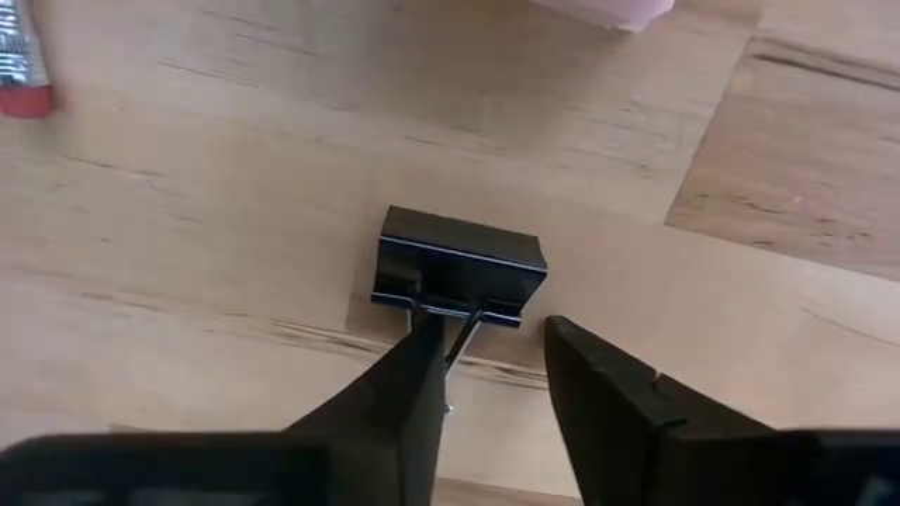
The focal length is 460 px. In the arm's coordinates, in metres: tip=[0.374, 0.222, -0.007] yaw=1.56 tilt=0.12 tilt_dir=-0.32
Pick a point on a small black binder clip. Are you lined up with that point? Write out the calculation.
Small black binder clip: pixel (461, 263)
Where the gripper would land: (502, 327)
Error right in the image ≈ -0.009 m
Error up in the image ≈ 0.022 m
Image right, in the arm's axes = (cos(yaw), sin(yaw)) = (cos(1.56), sin(1.56)) = (0.011, 1.000)
Image up, in the arm's axes = (-sin(yaw), cos(yaw)) = (-1.000, 0.011)
Move = error right × image right + error up × image up = -0.009 × (0.011, 1.000) + 0.022 × (-1.000, 0.011) = (-0.022, -0.009) m
Target = tip + move = (0.374, 0.222) + (-0.022, -0.009) = (0.352, 0.213) m
Distance to move = √((-0.022)² + (-0.009)²) = 0.024 m
Lined up (within 0.02 m)? 0.024 ≥ 0.02, so no
